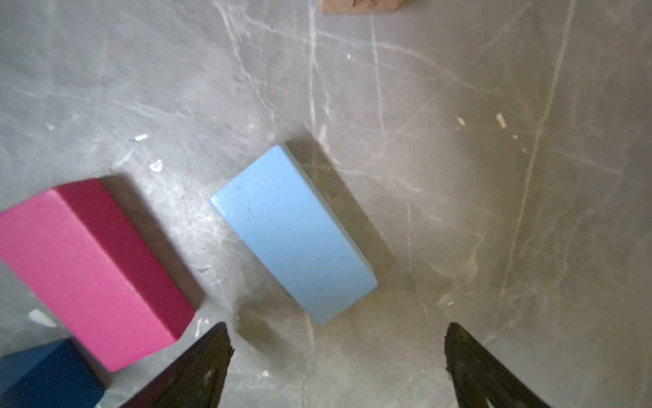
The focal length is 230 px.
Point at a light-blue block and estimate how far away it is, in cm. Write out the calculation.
Location: (272, 206)
Edges: (264, 264), (331, 211)
Apparent span = √((331 − 264)² + (264 − 211)²) = 85 px
Actual span ≈ 3.0 cm
Depth = focal length × actual span / apparent span = 230 × 3.0 / 85 = 8.1 cm
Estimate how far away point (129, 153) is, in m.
0.08
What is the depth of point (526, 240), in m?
0.11
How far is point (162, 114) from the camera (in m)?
0.08
